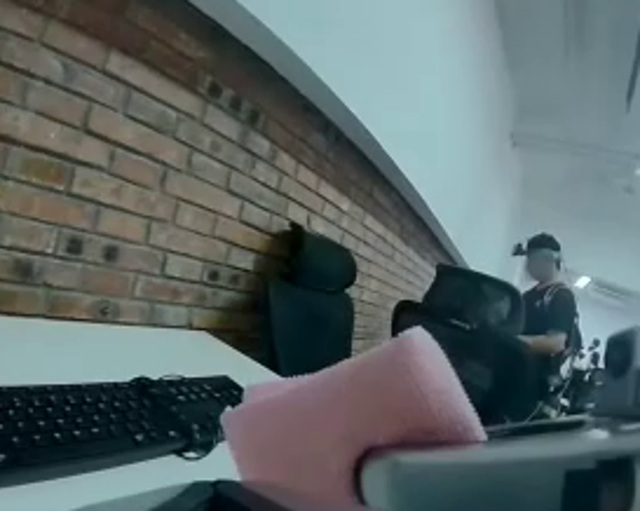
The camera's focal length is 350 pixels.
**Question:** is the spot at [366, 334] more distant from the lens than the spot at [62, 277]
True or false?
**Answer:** True

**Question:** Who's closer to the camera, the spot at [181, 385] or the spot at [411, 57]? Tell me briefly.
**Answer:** That would be the spot at [181, 385].

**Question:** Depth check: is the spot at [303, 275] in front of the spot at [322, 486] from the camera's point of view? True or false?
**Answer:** False

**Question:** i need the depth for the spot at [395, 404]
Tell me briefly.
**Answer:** Its depth is about 128 millimetres.

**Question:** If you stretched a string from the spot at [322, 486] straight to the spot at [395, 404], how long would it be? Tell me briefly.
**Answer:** Somewhere around 43 millimetres.

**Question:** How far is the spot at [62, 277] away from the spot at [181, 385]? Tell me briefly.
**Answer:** I'd say 340 millimetres.

